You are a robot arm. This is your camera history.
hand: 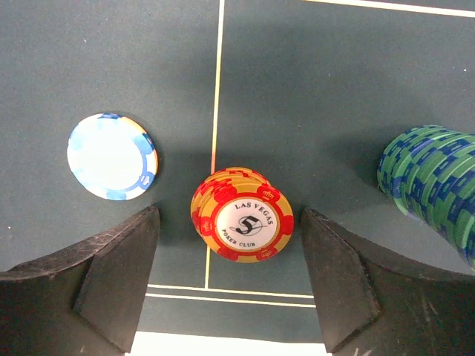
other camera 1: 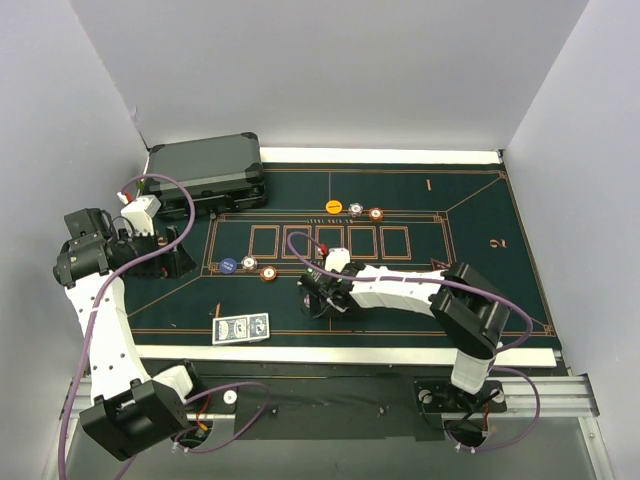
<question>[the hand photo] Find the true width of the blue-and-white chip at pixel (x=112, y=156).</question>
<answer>Around 4 cm</answer>
